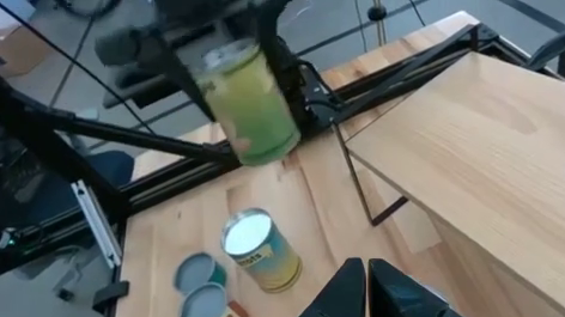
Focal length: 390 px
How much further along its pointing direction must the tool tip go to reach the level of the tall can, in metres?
0.246 m

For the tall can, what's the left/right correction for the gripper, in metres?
Left by 0.082 m

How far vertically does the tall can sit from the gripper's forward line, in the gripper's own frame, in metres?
Up by 0.025 m

